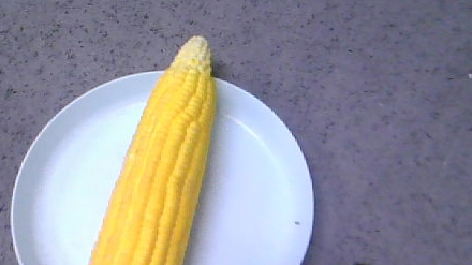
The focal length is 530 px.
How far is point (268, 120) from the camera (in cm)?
34.2
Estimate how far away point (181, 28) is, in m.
0.392
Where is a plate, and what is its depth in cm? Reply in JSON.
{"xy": [250, 236], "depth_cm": 32.9}
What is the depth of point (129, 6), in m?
0.402
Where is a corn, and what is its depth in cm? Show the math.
Position in the image: (137, 256)
Opposite edges: (122, 166), (200, 187)
Size in pixels = sqrt((200 - 122)^2 + (187 - 166)^2) = 81 px
Real size: about 4.7 cm
Depth = focal length * real size / size in pixels = 530 * 4.7 / 81 = 30.8 cm
